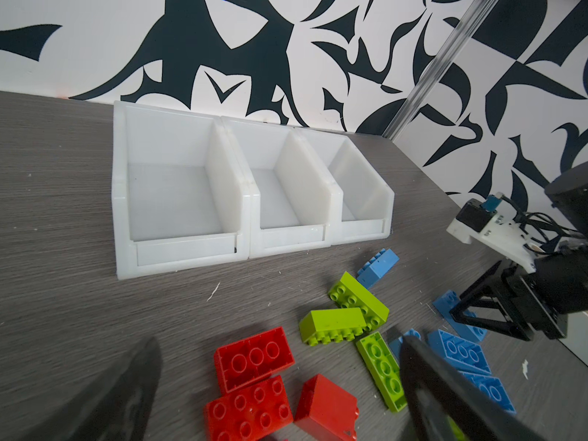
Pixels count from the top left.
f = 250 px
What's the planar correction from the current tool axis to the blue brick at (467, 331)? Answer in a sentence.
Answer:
In the gripper's frame, pointing the fingers straight at the blue brick at (467, 331) calls for a shift of 26.4 centimeters right and 20.4 centimeters down.
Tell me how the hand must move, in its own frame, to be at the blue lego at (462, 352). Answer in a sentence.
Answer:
The arm brings its fingertips to the blue lego at (462, 352) by translating the gripper 23.1 centimeters right, 19.6 centimeters down and 13.4 centimeters forward.
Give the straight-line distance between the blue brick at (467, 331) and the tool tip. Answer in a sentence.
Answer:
The blue brick at (467, 331) sits 37.4 centimeters from the gripper's fingertips.
